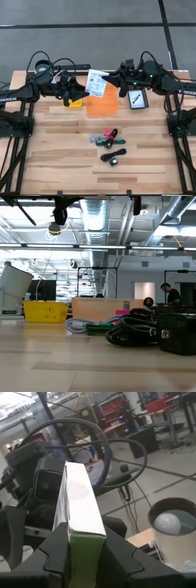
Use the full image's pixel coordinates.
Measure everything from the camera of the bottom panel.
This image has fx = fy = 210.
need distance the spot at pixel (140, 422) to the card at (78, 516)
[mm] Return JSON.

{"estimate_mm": 4218}

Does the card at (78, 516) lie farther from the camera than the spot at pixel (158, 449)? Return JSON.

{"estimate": false}

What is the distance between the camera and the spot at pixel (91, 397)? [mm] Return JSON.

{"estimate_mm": 3942}

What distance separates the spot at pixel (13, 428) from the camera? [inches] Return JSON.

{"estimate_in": 165.4}

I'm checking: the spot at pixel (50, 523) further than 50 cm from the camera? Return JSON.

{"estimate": false}

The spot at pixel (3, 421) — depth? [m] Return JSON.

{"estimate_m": 4.043}

